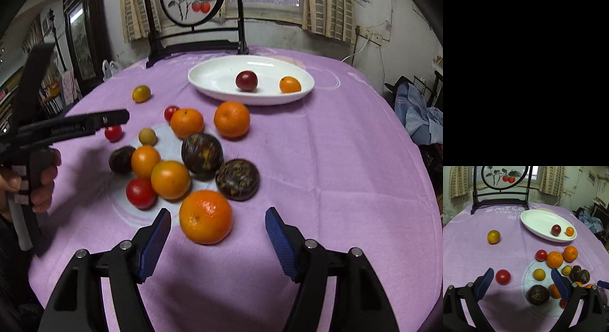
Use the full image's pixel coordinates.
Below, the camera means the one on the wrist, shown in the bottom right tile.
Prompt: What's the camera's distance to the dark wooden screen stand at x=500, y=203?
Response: 41.6 cm

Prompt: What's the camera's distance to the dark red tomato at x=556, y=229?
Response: 26.1 cm

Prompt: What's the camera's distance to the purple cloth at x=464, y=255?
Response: 16.6 cm

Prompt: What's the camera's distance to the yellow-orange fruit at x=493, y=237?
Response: 20.1 cm

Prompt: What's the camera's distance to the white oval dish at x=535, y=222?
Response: 33.6 cm

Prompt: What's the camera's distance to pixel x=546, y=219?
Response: 37.7 cm

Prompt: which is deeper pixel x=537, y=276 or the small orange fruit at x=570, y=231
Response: The small orange fruit at x=570, y=231

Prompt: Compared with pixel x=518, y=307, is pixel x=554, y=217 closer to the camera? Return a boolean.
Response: False

